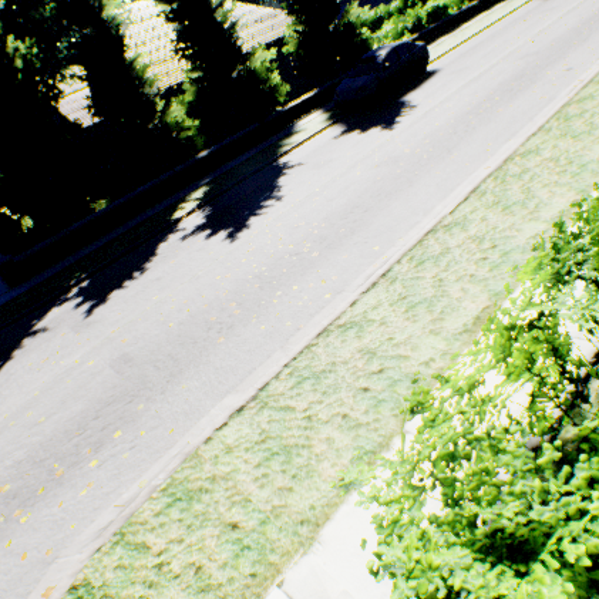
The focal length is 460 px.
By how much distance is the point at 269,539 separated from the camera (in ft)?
13.6

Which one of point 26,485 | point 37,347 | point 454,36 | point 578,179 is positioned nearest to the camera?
point 26,485

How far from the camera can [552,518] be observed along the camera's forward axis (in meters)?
1.83

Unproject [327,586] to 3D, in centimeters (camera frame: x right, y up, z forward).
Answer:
(22, -218, 365)

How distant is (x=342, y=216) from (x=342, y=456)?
19.8 feet

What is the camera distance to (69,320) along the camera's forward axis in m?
10.6

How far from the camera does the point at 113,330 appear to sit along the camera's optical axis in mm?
9184

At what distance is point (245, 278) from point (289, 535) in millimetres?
5483

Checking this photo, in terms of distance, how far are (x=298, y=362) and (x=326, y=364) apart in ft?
1.44

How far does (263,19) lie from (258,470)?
84.3 feet

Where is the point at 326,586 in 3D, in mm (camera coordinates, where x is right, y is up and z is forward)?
(206, -2182, 3653)

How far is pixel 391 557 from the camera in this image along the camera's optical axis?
2038 millimetres

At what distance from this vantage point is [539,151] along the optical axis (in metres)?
8.37

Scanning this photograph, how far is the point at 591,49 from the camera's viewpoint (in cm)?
1287

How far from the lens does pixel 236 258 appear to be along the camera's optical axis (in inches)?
389

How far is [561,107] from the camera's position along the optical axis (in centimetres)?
976

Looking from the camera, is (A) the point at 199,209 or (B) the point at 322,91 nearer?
(A) the point at 199,209

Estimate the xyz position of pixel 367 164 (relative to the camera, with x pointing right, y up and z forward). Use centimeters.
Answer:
(180, 359, 1179)

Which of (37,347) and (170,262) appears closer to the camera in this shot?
(37,347)

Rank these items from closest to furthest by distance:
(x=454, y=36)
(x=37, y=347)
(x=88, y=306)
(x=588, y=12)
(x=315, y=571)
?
(x=315, y=571)
(x=37, y=347)
(x=88, y=306)
(x=588, y=12)
(x=454, y=36)

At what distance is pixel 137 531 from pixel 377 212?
679 cm

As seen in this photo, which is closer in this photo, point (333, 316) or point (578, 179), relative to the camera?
point (333, 316)

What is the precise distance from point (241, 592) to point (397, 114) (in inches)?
569
